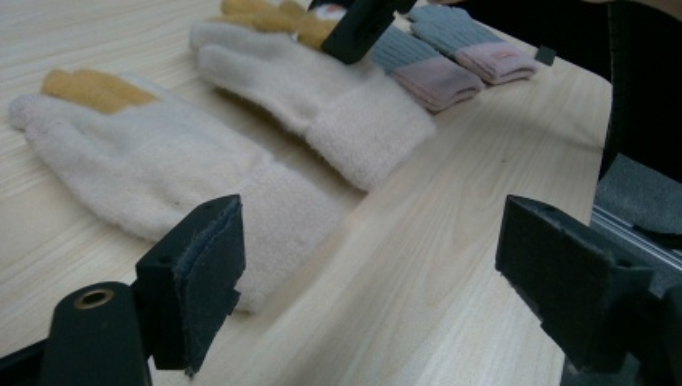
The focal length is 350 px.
Could you check which is nearer to the camera, pixel (39, 208) or pixel (285, 37)?
=> pixel (39, 208)
How much is the distance from pixel (285, 150) to pixel (391, 187)?
=> 0.073m
Depth to pixel (391, 187), please.
=> 0.224m
